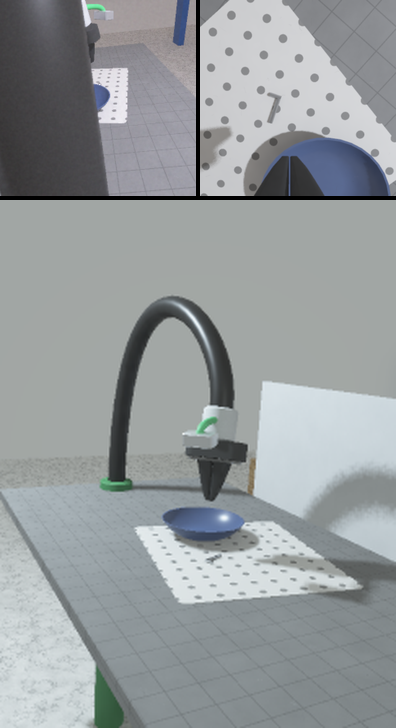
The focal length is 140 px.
Measured from the camera, the bowl seen at (339, 167) is 8.9 inches away.
In this image, the depth of the hex key seen at (275, 106) is roughly 8.4 inches.
Straight-line distance, the bowl seen at (339, 167) to the hex key seen at (275, 106): 5.4 inches.
From the viewpoint of this photo, the surface at (253, 38) is 8.2 inches away.
The surface at (347, 164) has a depth from the camera of 8.7 inches.
The camera is separated from the surface at (209, 81) by 8.3 inches.
The depth of the surface at (205, 72) is 8.3 inches.
